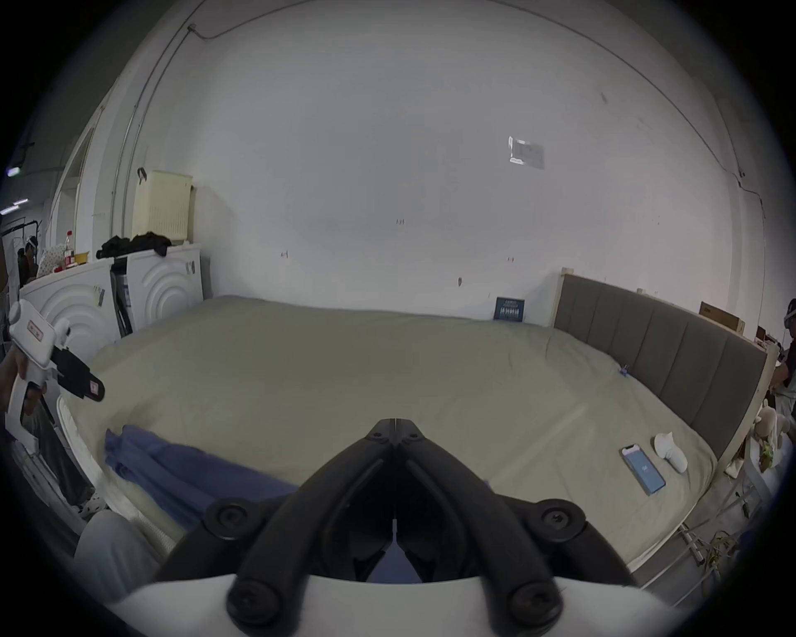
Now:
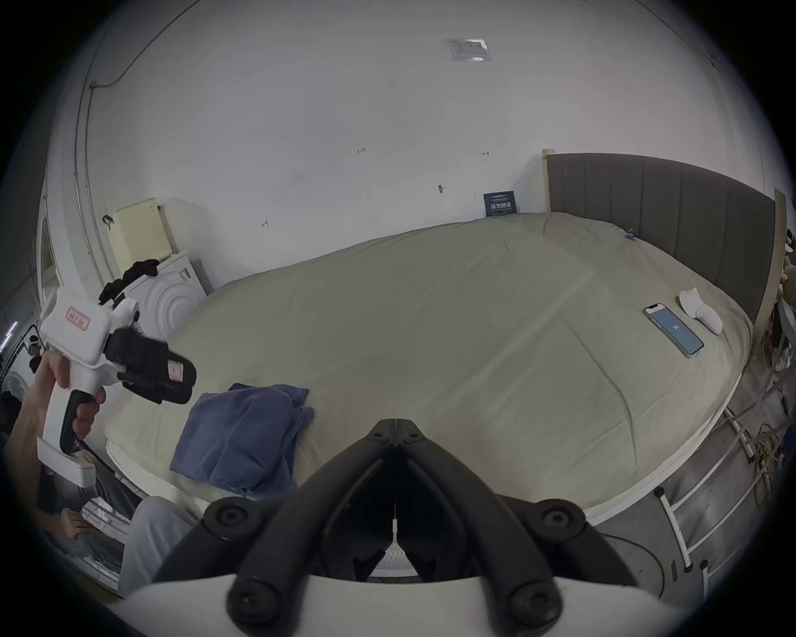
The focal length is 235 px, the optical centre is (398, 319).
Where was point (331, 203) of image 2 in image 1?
[354, 260]
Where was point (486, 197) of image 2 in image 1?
[499, 300]
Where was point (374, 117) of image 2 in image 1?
[423, 193]
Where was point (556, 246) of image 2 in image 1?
[555, 373]
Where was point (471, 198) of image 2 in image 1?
[485, 298]
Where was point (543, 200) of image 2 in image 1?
[549, 316]
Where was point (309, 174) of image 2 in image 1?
[343, 225]
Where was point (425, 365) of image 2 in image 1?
hidden
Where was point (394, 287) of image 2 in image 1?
[401, 380]
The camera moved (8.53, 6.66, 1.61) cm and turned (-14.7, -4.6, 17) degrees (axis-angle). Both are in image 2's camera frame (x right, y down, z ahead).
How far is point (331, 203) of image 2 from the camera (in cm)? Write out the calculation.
Match in image 1: (354, 260)
Lens distortion: too large to triangulate
Depth ≈ 108.5 cm
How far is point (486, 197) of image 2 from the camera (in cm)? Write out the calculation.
Match in image 1: (499, 300)
Lens distortion: too large to triangulate
Depth ≈ 106.4 cm
